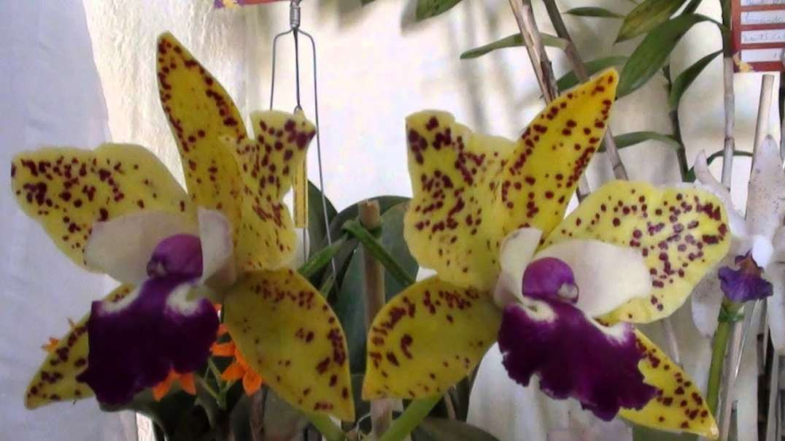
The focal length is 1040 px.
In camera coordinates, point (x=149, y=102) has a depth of 699 mm.
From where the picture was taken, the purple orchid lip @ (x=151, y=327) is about 340 mm away.
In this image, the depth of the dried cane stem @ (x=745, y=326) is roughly 546 mm.
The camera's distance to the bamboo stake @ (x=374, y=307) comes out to 395 mm.
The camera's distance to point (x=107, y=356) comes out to 337 mm.
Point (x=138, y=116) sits 694 mm from the camera.
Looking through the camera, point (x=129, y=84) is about 687 mm away.
